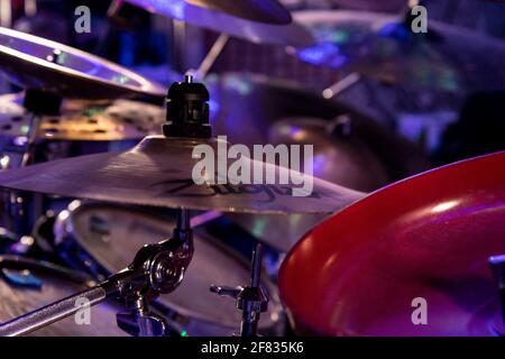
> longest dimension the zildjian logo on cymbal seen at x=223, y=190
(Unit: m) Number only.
0.130
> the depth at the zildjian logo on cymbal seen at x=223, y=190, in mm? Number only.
853
